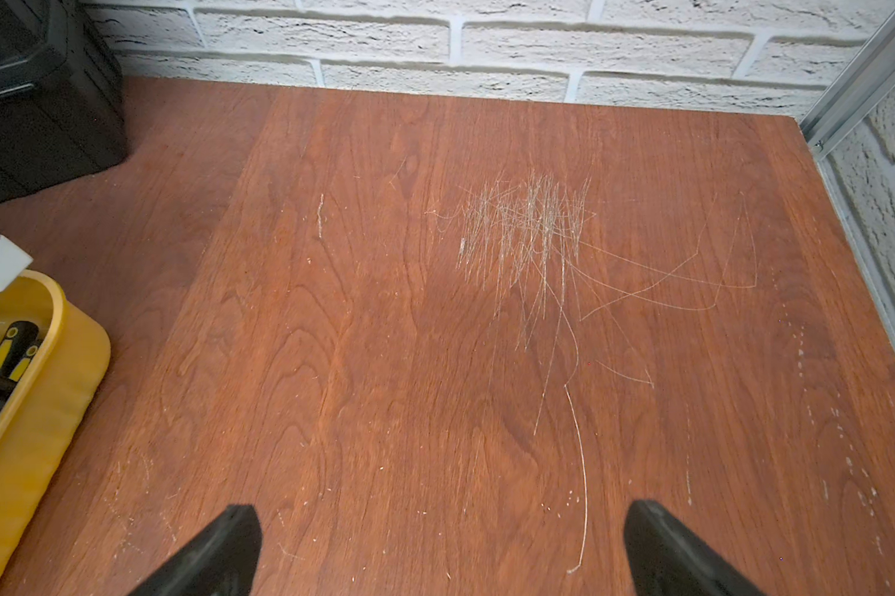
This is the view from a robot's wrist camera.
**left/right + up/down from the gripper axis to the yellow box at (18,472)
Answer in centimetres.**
Left 27.2 centimetres and down 10.9 centimetres

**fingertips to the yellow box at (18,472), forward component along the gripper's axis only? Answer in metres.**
Roughly 0.110 metres

